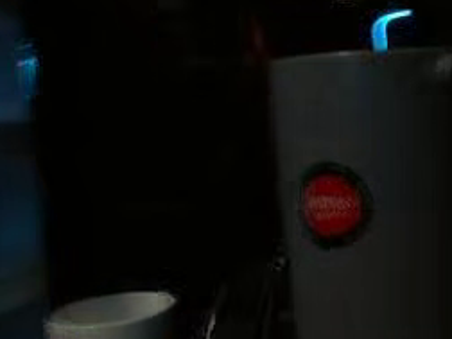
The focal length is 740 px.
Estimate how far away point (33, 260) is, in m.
0.54
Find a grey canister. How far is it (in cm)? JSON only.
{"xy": [368, 122], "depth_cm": 39.4}
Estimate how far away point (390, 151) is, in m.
0.40
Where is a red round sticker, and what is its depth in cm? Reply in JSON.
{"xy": [336, 208], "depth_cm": 40.1}
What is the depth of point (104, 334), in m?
0.49
